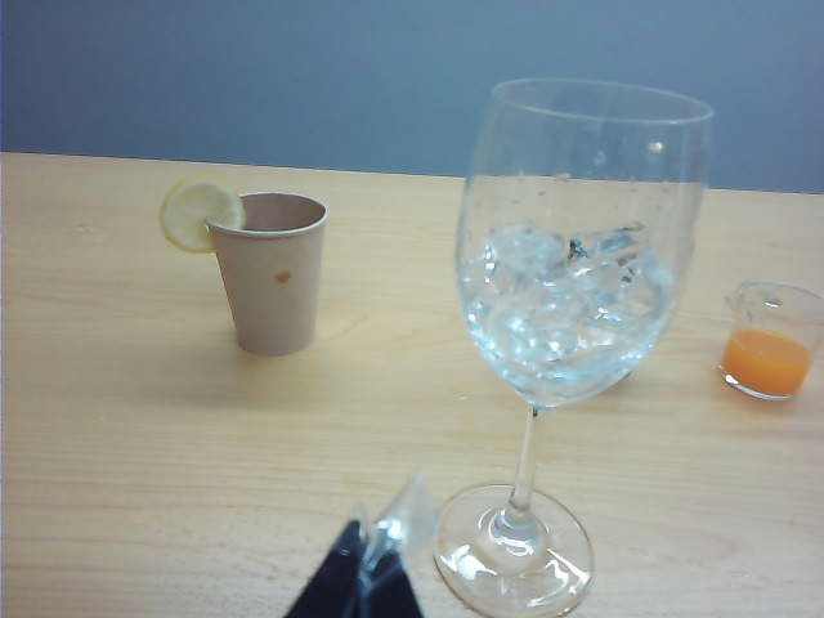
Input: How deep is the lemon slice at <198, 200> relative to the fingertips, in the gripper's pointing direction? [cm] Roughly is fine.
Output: ~27 cm.
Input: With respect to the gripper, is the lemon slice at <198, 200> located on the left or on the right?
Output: Left.
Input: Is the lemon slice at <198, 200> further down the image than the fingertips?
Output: No.
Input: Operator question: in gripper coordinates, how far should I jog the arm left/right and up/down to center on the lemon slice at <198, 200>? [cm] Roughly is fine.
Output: Left: 13 cm, down: 3 cm.
